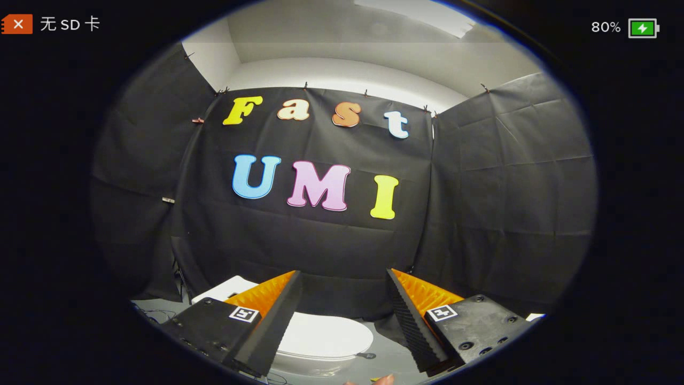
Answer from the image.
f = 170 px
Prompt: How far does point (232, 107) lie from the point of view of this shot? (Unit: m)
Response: 1.047

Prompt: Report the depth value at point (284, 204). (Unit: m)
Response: 1.005

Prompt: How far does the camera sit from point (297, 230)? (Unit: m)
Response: 0.995

